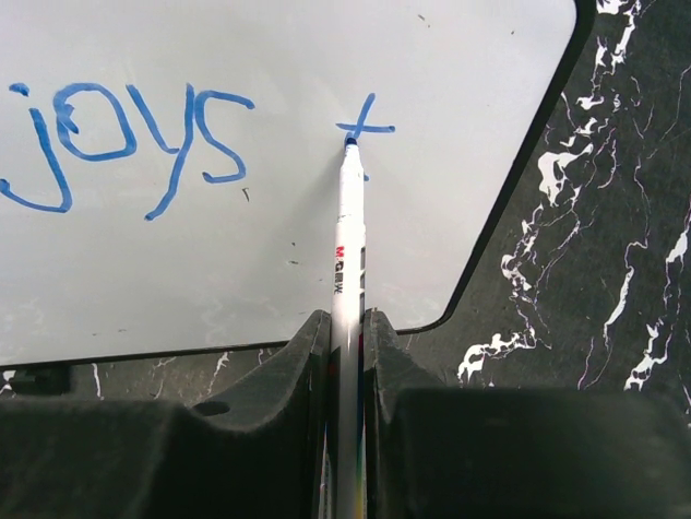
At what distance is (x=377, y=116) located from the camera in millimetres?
154

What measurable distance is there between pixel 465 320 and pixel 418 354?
4.1 cm

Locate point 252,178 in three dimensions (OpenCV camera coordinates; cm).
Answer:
(-3.3, -2.9, 17.1)

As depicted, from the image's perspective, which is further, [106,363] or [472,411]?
[106,363]

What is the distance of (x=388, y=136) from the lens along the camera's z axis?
161 millimetres

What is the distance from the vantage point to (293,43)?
0.13 m

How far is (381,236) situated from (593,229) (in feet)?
0.72

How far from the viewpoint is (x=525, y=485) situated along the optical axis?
1.14 inches

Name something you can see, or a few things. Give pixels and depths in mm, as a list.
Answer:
- marker (348, 233): 148 mm

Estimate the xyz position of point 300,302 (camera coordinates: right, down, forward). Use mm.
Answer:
(-23, 22, 246)

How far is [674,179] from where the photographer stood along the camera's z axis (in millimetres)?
356

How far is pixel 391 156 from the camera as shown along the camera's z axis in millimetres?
169

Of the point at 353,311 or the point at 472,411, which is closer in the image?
the point at 472,411

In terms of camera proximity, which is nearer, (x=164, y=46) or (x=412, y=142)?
(x=164, y=46)

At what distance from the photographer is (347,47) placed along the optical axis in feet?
0.44

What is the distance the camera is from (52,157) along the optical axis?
0.15 metres

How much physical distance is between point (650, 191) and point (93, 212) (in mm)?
374

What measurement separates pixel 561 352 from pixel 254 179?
272 mm
